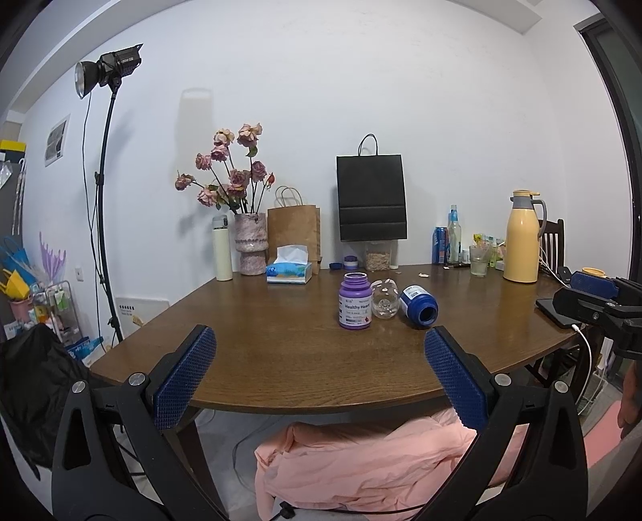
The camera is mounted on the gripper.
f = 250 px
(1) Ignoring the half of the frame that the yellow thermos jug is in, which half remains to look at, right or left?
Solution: left
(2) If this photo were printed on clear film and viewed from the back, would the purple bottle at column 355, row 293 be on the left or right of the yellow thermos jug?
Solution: right
